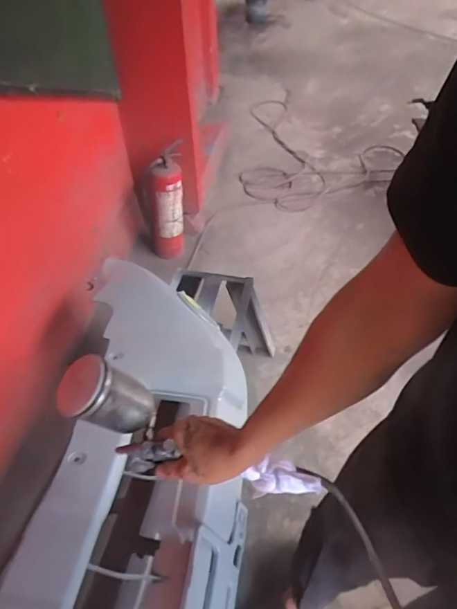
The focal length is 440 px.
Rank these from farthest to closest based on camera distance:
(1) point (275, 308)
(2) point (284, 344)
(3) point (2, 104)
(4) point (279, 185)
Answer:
(4) point (279, 185)
(1) point (275, 308)
(2) point (284, 344)
(3) point (2, 104)

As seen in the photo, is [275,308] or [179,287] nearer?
[179,287]

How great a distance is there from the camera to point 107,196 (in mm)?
1688

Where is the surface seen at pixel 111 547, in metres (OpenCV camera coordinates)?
(-0.235, 0.490, 0.890)

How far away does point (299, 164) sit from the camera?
2.487 metres

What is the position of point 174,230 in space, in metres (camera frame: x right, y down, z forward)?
(-0.227, -0.311, 1.848)

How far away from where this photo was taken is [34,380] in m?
1.470

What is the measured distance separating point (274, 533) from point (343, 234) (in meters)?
1.376

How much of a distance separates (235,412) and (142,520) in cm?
29.6

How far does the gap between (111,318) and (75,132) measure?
2.411ft

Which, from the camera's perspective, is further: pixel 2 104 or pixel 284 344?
pixel 284 344

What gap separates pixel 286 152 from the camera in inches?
101.41

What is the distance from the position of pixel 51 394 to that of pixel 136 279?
571 millimetres

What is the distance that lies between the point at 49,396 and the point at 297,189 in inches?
61.81

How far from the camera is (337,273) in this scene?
197.4 centimetres

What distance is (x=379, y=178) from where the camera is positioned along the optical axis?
2462 millimetres

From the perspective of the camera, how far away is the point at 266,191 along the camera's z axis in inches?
92.28

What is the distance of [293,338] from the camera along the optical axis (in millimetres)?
1650

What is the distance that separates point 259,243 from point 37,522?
1550 mm

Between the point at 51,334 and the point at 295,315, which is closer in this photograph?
the point at 51,334

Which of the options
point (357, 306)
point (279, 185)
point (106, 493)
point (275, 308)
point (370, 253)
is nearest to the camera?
point (357, 306)

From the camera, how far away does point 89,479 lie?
75.9 cm

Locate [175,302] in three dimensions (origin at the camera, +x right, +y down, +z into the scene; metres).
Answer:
(-0.141, -0.005, 1.175)
